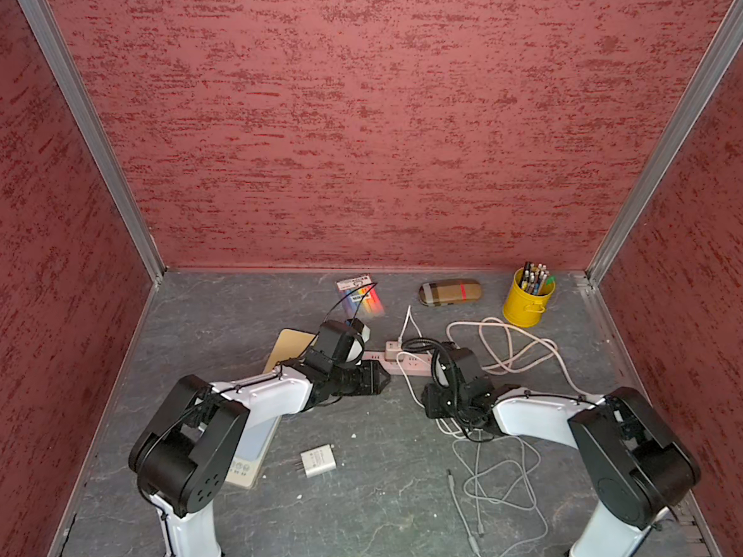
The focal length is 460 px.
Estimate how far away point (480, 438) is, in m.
0.931
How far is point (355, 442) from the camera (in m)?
0.931
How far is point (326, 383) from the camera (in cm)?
72.7
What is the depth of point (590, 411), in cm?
52.4
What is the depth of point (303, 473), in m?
0.872
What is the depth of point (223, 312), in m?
1.151
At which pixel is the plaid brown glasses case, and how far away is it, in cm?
(430, 293), 114.3 cm
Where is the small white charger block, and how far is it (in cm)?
(319, 459), 88.2 cm
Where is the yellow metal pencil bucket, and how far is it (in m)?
(522, 308), 1.070 m
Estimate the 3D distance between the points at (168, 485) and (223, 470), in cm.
5.9
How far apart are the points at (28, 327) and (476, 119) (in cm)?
91.9
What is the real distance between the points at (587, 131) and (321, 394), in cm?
77.9
